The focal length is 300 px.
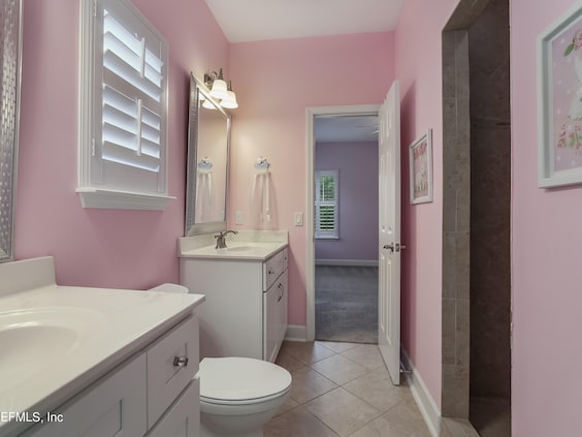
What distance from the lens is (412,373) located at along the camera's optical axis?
2.02 meters

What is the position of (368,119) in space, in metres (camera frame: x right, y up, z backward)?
(1.27, 1.62, -4.97)

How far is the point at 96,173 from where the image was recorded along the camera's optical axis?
1.21 meters

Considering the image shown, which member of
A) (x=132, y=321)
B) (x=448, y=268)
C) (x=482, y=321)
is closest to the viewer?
(x=132, y=321)

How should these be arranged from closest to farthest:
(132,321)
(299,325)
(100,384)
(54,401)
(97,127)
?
(54,401) < (100,384) < (132,321) < (97,127) < (299,325)

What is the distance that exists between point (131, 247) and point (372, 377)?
5.83 feet

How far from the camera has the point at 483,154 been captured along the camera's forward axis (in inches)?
69.5

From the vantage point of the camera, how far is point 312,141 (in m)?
2.74

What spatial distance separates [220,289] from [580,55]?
1.81 m

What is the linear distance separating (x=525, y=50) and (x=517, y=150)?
285 mm

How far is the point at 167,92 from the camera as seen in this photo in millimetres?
1762

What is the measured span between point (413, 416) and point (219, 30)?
10.5 feet

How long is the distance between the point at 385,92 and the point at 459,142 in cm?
142

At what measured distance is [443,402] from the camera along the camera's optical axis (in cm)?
154

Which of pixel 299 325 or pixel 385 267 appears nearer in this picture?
pixel 385 267

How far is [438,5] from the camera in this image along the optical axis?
1624 millimetres

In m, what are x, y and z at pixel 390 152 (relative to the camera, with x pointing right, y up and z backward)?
(0.71, 0.47, -2.17)

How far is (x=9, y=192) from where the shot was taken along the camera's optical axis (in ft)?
2.89

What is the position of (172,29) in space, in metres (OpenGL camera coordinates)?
(-0.74, 1.18, -1.87)

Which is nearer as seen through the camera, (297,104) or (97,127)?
(97,127)

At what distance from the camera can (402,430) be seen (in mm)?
1611

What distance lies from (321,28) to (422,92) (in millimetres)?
1307
